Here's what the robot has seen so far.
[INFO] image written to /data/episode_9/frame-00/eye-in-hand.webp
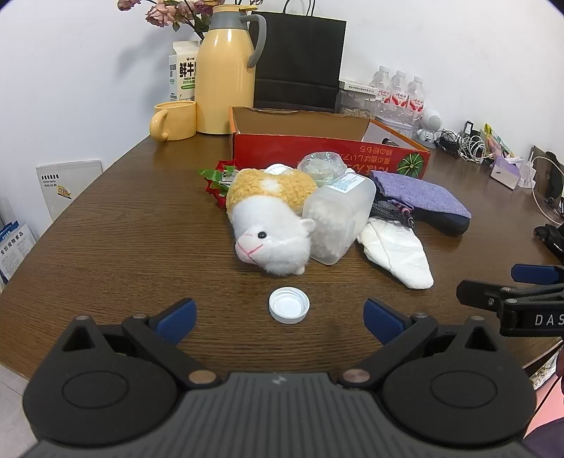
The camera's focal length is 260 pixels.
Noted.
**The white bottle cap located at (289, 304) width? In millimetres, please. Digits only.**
31

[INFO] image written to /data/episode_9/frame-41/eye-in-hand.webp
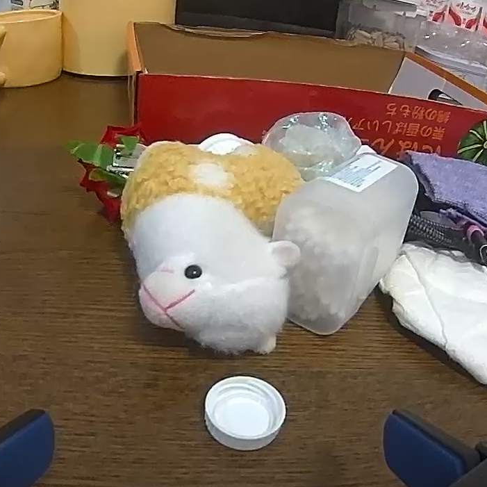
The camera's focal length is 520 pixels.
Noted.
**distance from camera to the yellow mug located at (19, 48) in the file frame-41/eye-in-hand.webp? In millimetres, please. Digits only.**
481

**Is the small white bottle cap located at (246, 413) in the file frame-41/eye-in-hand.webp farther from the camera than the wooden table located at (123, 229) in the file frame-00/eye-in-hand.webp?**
no

